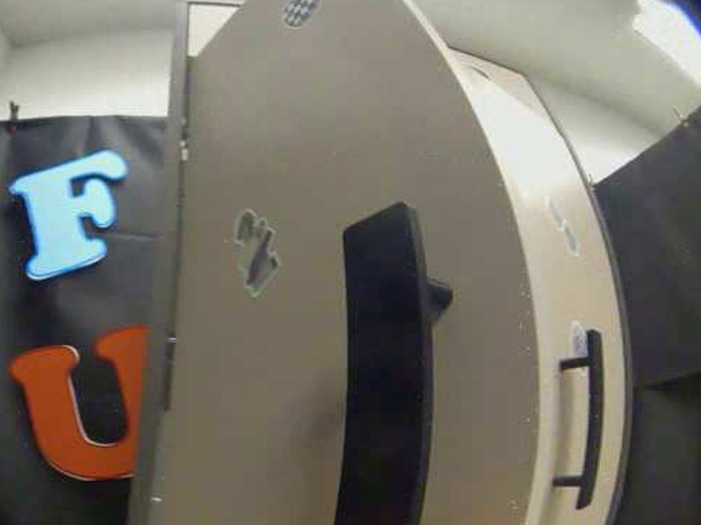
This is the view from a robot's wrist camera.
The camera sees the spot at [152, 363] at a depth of 25.4 cm.
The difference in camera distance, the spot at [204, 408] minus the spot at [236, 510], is 4.4 cm.
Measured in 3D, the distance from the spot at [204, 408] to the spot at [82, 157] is 80.9 cm.
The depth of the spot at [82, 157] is 80.8 cm.
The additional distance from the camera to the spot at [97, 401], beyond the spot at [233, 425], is 41.7 cm.
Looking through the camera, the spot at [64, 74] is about 123.0 cm away.
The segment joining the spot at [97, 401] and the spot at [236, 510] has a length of 57.8 cm.
